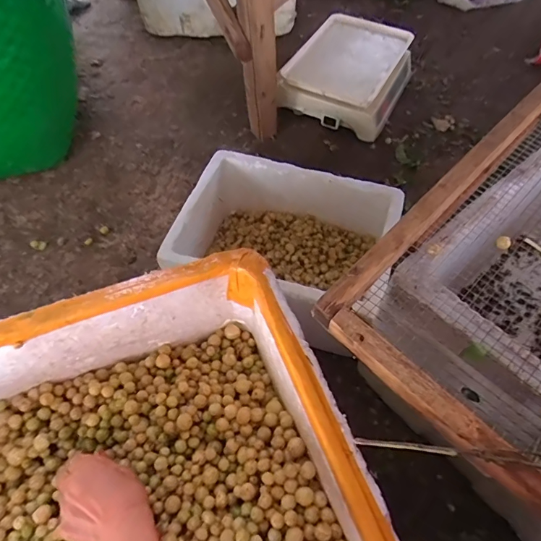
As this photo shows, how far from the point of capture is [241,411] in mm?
472

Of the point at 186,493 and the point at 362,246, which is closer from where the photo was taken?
the point at 186,493

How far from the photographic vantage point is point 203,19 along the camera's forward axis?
1137mm

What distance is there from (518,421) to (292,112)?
833 mm

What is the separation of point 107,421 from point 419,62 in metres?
1.165

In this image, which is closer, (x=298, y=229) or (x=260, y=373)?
(x=260, y=373)

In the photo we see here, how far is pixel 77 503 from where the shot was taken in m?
0.384

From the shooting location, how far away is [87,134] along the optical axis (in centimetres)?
100.3

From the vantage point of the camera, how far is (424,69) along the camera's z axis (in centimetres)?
113.9

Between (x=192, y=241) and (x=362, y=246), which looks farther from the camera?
(x=362, y=246)

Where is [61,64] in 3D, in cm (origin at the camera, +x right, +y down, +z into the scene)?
(-42.3, -41.7, 84.5)

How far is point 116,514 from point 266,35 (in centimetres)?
78.9

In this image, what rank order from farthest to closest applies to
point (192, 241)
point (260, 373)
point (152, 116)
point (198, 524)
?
1. point (152, 116)
2. point (192, 241)
3. point (260, 373)
4. point (198, 524)

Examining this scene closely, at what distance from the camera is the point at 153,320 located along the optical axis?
18.91 inches

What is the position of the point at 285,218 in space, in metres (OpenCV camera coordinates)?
(0.029, -0.101, 0.800)

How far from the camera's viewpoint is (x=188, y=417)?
473 mm

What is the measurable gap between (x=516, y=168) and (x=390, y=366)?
0.338m

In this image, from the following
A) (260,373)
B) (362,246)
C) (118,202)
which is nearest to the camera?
(260,373)

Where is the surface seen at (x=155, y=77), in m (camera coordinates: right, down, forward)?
(-0.309, -0.517, 1.117)

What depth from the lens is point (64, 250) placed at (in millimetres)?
828

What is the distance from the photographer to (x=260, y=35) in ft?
2.541

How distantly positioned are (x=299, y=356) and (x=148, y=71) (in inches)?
40.23

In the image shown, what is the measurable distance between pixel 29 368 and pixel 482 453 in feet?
1.500
